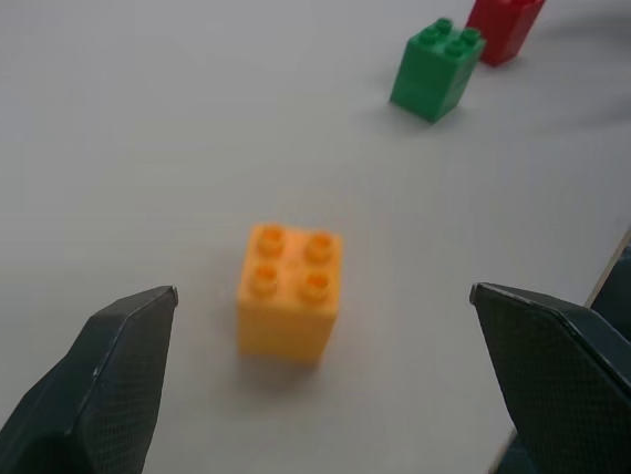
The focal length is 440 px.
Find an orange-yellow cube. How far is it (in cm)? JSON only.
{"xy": [290, 290], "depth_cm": 13.0}
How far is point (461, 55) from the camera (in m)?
0.216
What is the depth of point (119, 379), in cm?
6.6
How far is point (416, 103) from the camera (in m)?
0.236
